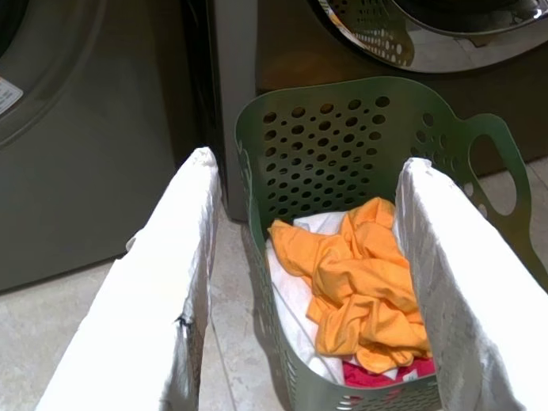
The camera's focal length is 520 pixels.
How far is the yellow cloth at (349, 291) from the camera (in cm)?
67.7
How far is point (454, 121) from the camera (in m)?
0.622
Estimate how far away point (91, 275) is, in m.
0.828
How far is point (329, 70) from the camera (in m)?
0.645
